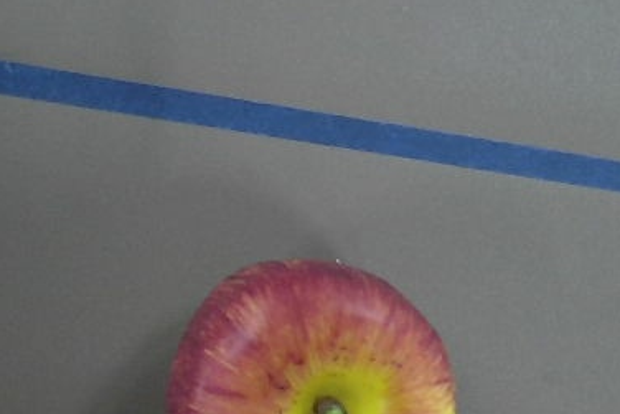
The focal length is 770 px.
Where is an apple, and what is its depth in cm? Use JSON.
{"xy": [310, 396], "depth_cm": 16.6}
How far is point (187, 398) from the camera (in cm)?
16.7
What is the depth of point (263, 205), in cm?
22.4
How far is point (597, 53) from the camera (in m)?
0.239
